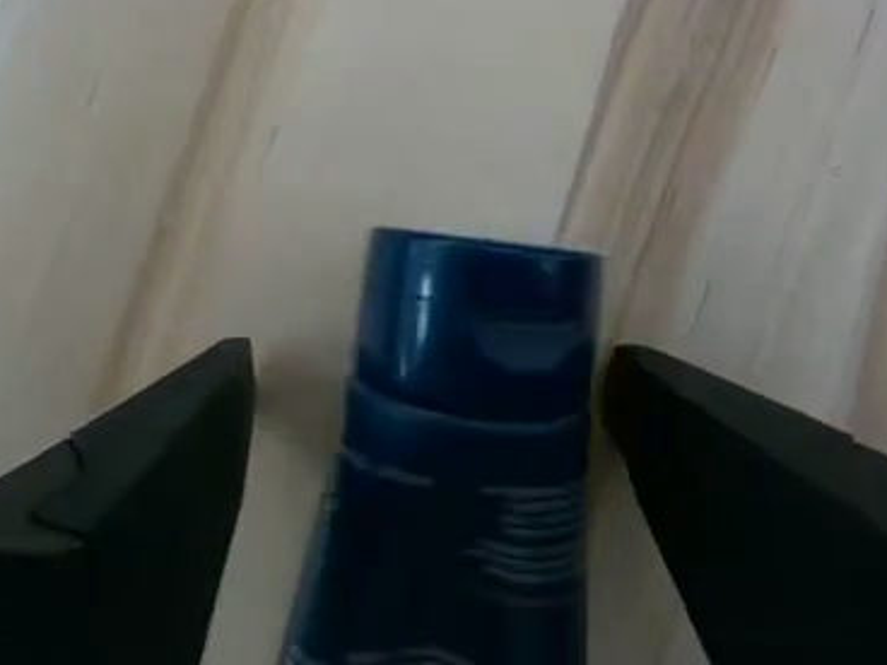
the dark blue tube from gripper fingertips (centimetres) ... 2.2
